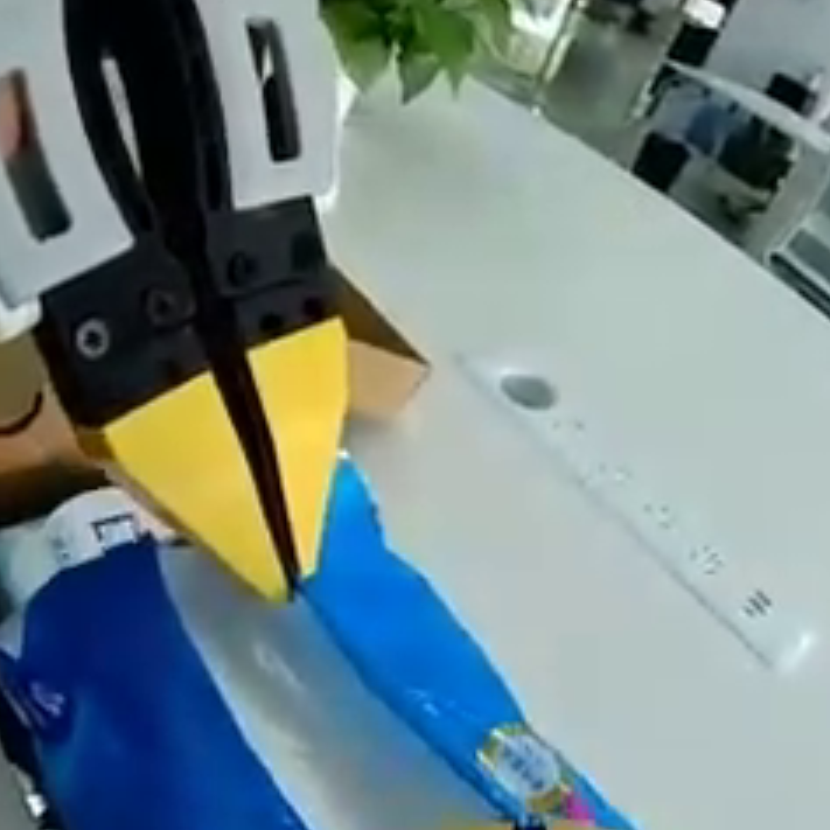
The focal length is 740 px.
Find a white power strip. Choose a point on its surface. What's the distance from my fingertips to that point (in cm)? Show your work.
Where the fingertips would meet: at (591, 779), depth ≈ 12.8 cm
White power strip: at (744, 604), depth ≈ 43.7 cm
Forward = object depth - fingertip depth = 43.7 - 12.8 = 30.9 cm
Right of the fingertips ≈ 12.0 cm
Down from the fingertips ≈ 2.2 cm
Total distance = √(forward² + right² + down²) = √(30.9² + 12.0² + 2.2²) = 33.2 cm
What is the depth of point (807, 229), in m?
2.248
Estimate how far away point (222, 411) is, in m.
0.110
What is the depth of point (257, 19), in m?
0.100
